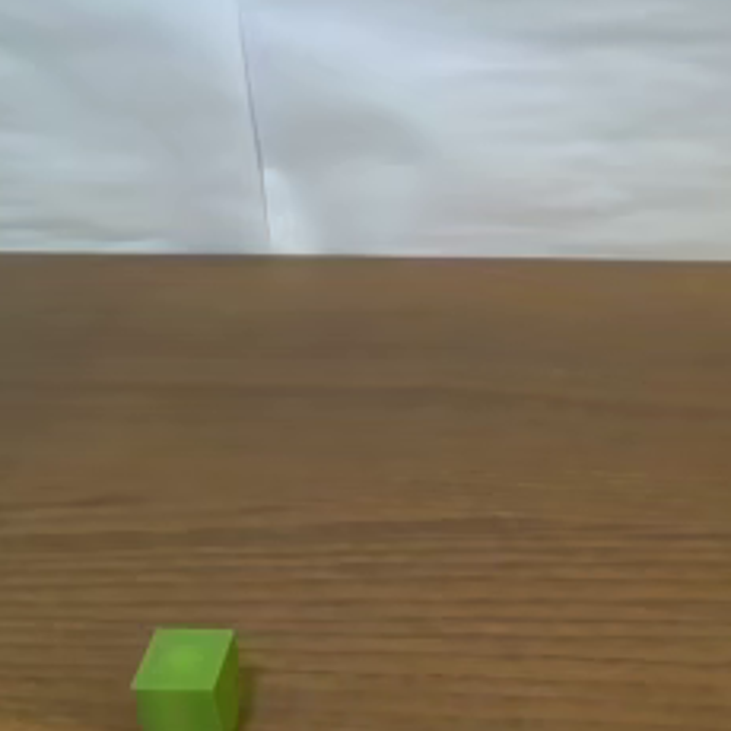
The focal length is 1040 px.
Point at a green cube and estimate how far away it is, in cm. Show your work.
Position in the image: (182, 684)
Opposite edges: (135, 691), (239, 691)
Size in the image = 239 - 135 = 104 px
Actual size ≈ 3.2 cm
Distance = focal length * actual size / size in the image = 1040 * 3.2 / 104 = 32.0 cm
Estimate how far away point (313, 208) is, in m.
0.652
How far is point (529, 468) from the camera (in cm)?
45.6
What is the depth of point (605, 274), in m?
0.624
